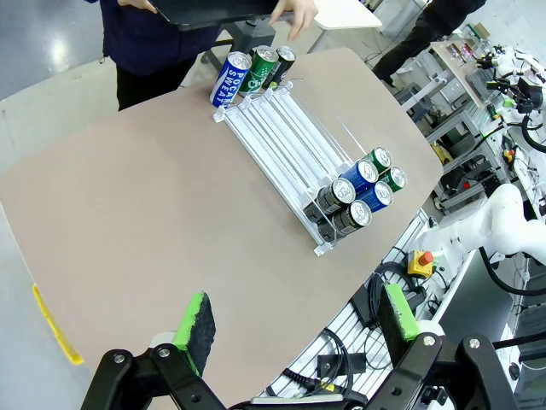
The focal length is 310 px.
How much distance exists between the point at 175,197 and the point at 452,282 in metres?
0.998

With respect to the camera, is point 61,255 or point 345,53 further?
point 345,53

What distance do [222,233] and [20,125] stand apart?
4.940 feet

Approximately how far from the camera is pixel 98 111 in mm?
1461

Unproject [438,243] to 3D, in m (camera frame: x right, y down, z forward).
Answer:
(0.563, 0.118, 0.945)

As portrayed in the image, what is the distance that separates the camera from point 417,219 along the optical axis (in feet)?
3.504

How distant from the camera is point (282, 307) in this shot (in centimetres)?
56.7

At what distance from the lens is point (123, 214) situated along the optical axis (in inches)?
19.60

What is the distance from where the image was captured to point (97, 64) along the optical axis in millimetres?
1555

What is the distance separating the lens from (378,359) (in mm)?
778

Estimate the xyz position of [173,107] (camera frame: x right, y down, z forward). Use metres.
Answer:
(-0.213, -0.219, 0.620)

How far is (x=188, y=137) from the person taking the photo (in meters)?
0.609

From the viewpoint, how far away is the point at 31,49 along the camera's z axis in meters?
1.362

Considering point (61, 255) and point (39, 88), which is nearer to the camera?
point (61, 255)

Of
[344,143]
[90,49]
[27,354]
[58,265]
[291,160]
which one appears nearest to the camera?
[58,265]

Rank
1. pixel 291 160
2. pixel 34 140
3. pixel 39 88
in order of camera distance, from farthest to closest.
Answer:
pixel 39 88, pixel 34 140, pixel 291 160

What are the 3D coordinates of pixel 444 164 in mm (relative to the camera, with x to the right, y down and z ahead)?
(1501, -390, 2404)

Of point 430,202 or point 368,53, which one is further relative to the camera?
point 368,53

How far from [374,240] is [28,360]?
4.510ft

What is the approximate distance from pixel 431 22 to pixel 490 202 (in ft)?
6.287

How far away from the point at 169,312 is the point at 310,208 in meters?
0.342

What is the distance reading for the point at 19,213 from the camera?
1.340 feet

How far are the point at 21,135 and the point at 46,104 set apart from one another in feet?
0.766
